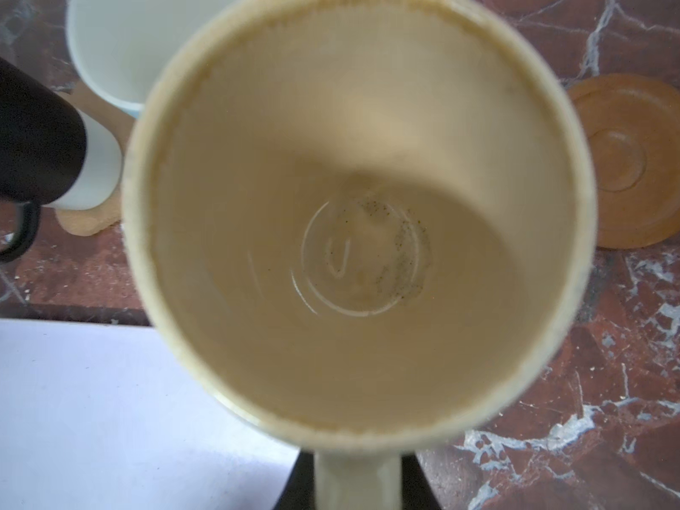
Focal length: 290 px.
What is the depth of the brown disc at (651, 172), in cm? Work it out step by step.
True size: about 10.3 cm
Edges: (632, 75), (664, 239)
Apparent size = sqrt((664 - 632)^2 + (239 - 75)^2) = 167 px
Distance = focal length * true size / apparent size = 290 * 10.3 / 167 = 17.9 cm
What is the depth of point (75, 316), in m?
0.238
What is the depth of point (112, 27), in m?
0.135
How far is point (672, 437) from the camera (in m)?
0.182
